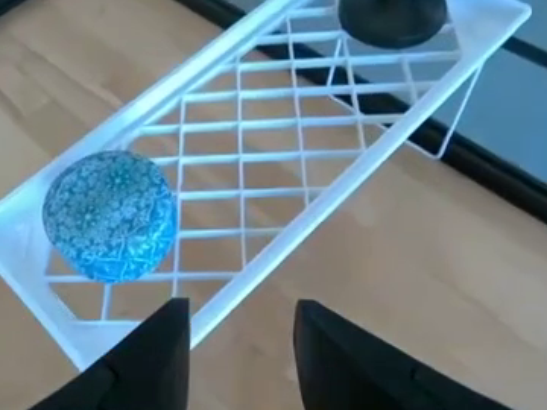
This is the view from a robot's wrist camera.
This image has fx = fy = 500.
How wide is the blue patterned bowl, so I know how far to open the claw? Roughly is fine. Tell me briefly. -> 6 cm or so.
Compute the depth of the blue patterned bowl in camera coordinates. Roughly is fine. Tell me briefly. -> Approximately 23 cm.
